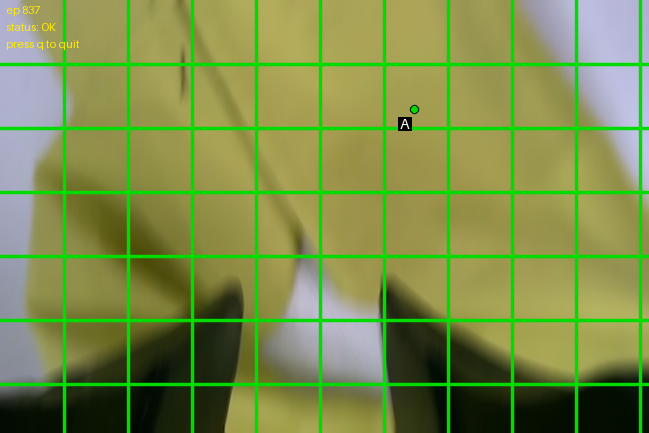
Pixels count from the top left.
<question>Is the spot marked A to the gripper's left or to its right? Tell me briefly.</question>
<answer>Confirmed: right.</answer>
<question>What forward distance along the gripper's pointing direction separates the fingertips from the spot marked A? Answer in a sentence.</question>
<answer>I'd say 166 mm.</answer>
